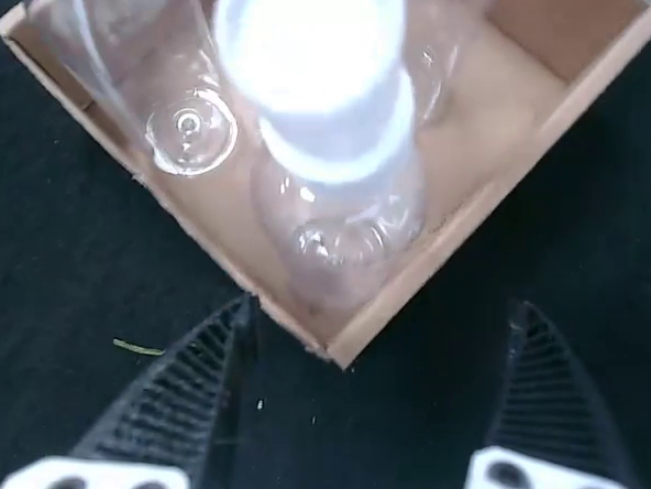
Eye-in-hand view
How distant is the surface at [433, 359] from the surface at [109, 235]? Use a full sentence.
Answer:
The surface at [109, 235] and the surface at [433, 359] are 5.3 inches apart.
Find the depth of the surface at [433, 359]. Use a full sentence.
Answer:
The distance from the camera to the surface at [433, 359] is 7.3 inches.
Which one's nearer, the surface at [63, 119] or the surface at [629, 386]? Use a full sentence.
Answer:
Checking the surface at [63, 119] against the surface at [629, 386], the one with less depth is the surface at [629, 386].
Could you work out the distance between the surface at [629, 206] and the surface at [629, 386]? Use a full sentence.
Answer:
Taking depth into account, the surface at [629, 206] and the surface at [629, 386] are 2.6 inches apart.
